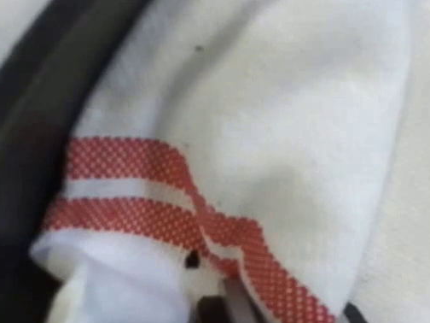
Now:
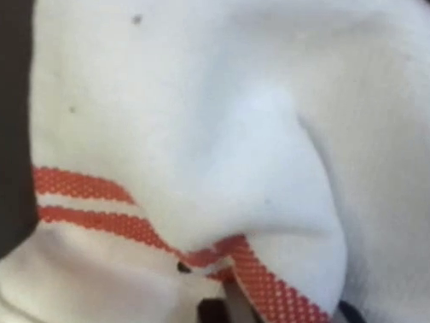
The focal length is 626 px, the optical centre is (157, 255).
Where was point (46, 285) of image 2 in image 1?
out of view
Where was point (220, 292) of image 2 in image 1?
moved
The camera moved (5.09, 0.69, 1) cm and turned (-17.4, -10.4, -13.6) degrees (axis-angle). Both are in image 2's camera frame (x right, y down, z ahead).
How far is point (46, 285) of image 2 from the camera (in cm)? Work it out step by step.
Match in image 1: out of view, so can't triangulate
Estimated depth ≈ 17.9 cm
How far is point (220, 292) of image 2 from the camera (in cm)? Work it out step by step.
Match in image 1: it moved, so can't triangulate
Estimated depth ≈ 16.4 cm
